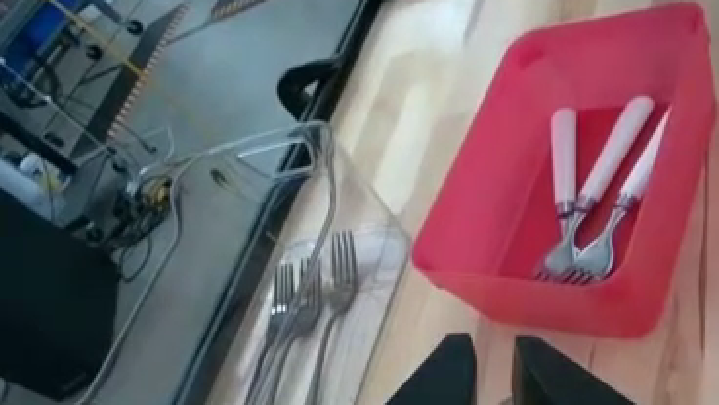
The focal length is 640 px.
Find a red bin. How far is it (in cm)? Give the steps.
Pixel: (583, 65)
Endpoints: (472, 127), (695, 190)
Span in the image = √((695 - 472)² + (190 - 127)²) = 232 px
Real span ≈ 13.4 cm
Distance from the camera = focal length × real span / span in the image = 640 × 13.4 / 232 = 37.0 cm
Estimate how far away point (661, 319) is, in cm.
32.2
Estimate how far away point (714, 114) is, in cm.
36.9
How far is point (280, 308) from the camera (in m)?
0.490
